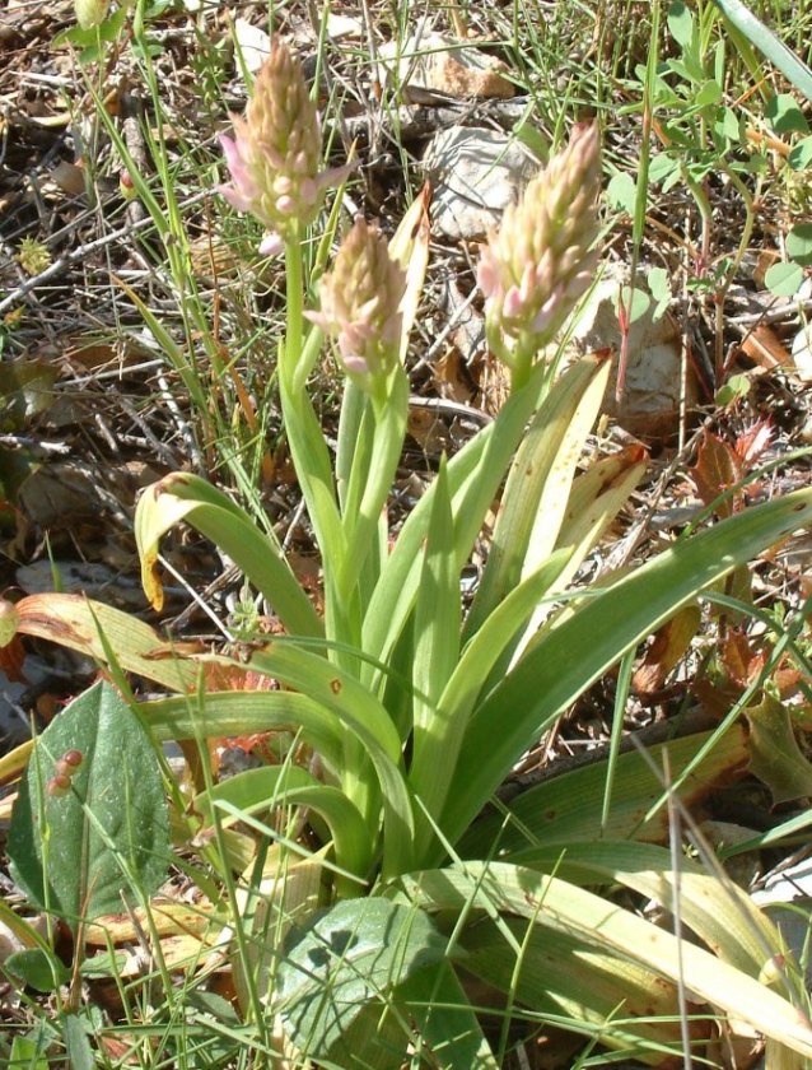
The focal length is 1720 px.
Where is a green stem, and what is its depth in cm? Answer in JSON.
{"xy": [293, 307], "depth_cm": 37.9}
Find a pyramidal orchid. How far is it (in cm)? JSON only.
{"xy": [544, 251], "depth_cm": 34.3}
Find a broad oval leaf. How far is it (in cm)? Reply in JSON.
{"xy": [89, 812], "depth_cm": 37.5}
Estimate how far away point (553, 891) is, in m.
0.390
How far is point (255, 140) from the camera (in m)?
0.361
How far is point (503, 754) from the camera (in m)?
0.418
